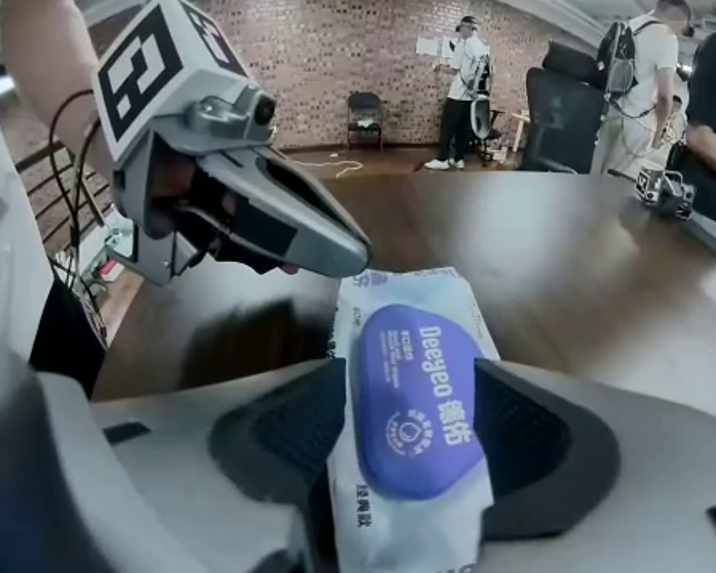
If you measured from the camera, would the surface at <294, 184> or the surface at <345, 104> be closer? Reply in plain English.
the surface at <294, 184>
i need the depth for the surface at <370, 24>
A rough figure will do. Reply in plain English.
That's 189 centimetres.
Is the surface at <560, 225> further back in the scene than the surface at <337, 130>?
nope
